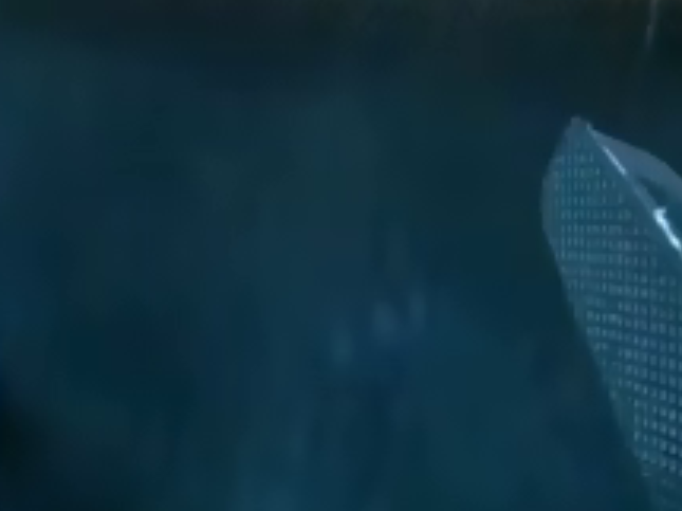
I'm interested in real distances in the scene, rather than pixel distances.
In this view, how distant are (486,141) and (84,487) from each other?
0.138 metres

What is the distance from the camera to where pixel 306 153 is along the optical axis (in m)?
0.272

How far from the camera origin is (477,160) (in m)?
0.270

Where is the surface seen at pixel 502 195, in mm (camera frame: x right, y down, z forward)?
(38, -15, 269)

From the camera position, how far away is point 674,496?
10.8cm

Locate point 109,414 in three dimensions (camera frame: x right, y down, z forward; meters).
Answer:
(-0.062, 0.043, 0.274)

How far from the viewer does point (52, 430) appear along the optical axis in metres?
0.275

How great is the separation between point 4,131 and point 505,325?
14.2cm

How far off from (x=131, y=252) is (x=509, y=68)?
0.350ft

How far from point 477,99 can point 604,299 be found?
15.5cm

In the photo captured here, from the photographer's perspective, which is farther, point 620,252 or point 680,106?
point 680,106

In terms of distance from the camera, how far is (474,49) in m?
0.270

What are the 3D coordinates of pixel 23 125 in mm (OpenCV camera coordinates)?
(-88, -36, 276)

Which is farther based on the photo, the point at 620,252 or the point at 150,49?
the point at 150,49

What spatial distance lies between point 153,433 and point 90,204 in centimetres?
6.4

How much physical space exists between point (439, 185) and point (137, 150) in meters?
0.079

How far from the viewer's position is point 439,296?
0.887 ft

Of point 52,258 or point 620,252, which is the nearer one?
point 620,252

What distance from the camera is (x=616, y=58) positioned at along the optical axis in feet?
0.880

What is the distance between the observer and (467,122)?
0.886 ft

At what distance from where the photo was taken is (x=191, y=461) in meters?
0.273
